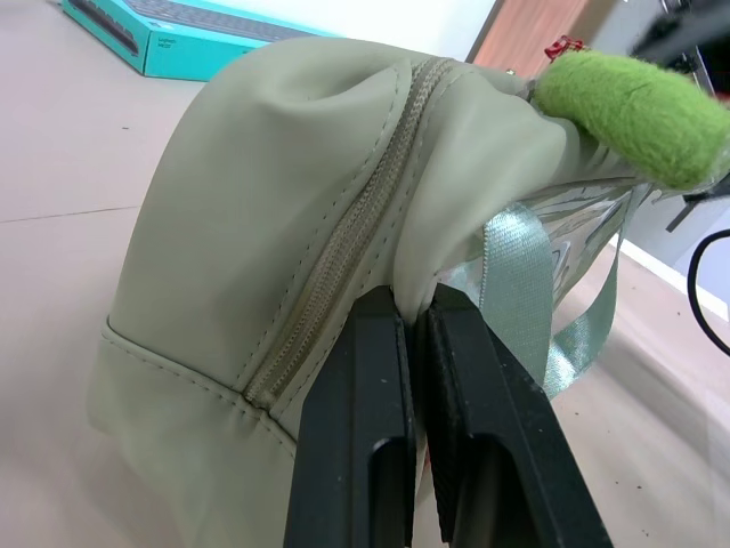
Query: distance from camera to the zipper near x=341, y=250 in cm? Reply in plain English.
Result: About 10.1 cm from the camera.
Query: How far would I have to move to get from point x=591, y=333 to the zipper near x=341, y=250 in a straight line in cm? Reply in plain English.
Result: Estimated: 16.6 cm.
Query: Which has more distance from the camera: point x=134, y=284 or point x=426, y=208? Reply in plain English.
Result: It's point x=134, y=284.
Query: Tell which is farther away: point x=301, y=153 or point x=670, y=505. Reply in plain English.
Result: Point x=670, y=505 lies farther out.
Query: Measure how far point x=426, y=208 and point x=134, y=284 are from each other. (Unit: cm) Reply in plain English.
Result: Around 7.3 cm, point to point.
